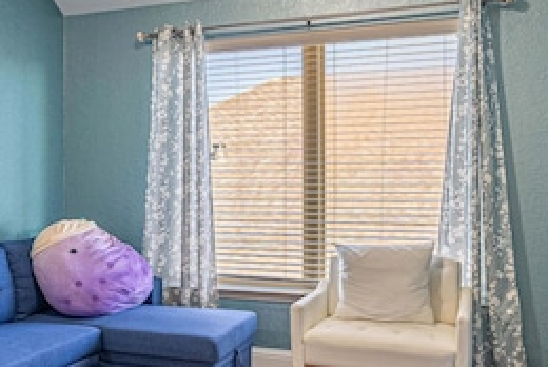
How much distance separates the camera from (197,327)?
3.56 meters

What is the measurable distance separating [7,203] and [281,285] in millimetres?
1793

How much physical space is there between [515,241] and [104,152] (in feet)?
8.52

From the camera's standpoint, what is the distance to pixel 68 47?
15.7ft

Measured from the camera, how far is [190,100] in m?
4.44

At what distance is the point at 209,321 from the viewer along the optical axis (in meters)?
3.71

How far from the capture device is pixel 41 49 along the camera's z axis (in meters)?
4.51

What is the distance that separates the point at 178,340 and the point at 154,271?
44.4 inches

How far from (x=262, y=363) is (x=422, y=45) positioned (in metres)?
2.14

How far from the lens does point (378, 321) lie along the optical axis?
3.70 metres

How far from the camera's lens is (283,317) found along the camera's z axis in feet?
14.5

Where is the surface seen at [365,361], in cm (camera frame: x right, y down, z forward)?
(42, 84, 337)

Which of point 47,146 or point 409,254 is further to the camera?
point 47,146

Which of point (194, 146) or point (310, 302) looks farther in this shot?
point (194, 146)

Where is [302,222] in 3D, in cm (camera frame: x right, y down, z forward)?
(16, 25, 450)

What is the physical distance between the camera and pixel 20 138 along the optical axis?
4.28 m

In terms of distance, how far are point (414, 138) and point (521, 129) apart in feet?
1.89

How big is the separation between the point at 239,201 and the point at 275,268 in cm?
49

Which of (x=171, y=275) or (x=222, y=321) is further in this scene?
(x=171, y=275)

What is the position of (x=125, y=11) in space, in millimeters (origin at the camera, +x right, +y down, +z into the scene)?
(-1003, -1145, 4668)

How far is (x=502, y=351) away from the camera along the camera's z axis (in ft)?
12.8
